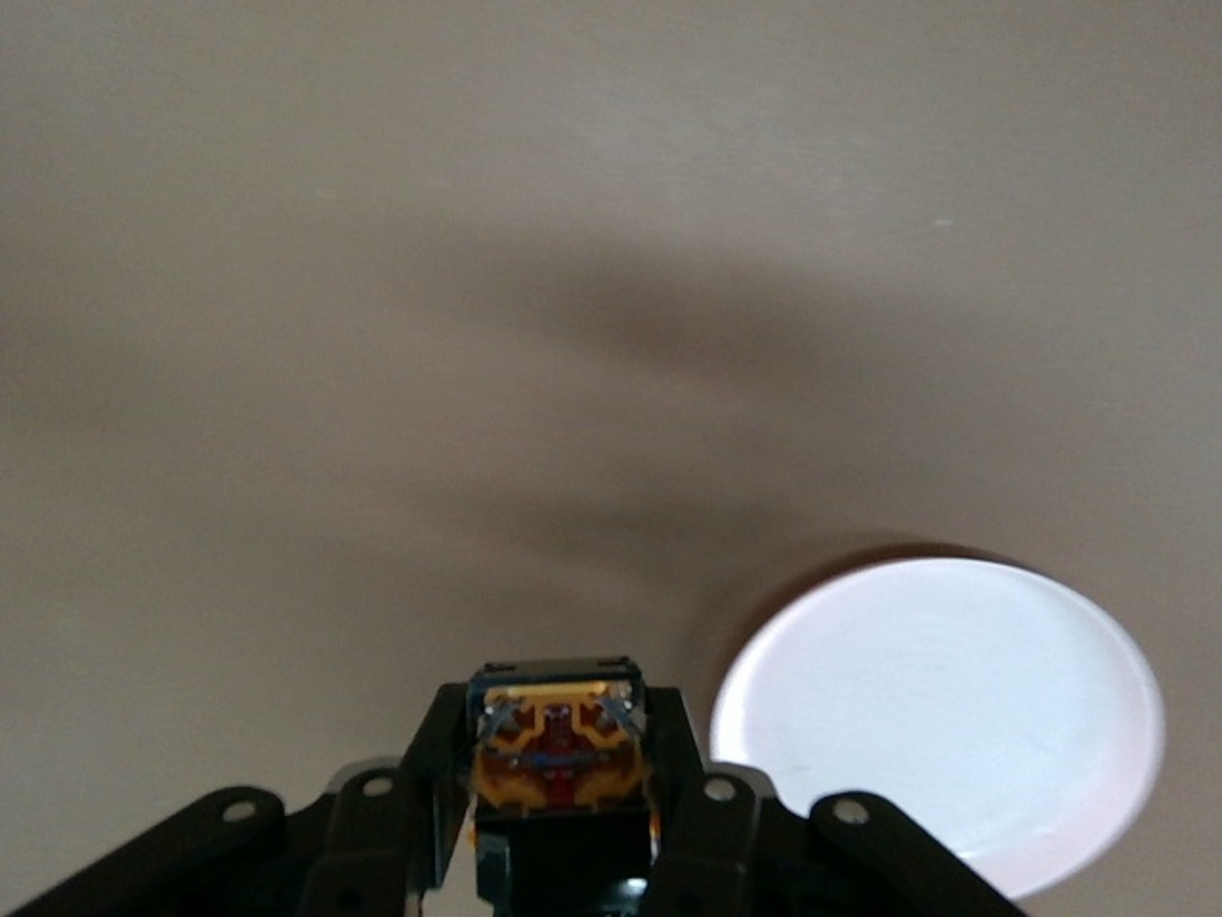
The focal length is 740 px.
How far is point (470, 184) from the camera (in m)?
0.29
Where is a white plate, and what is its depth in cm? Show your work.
Position in the image: (969, 692)
Endpoints: (760, 630), (1151, 786)
Size in pixels = √((1151 - 760)² + (786 - 630)²) = 421 px
Real size ≈ 18.2 cm
Distance from the camera = focal length × real size / size in pixels = 740 × 18.2 / 421 = 32.0 cm
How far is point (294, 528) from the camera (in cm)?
34.9
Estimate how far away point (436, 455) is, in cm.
32.8
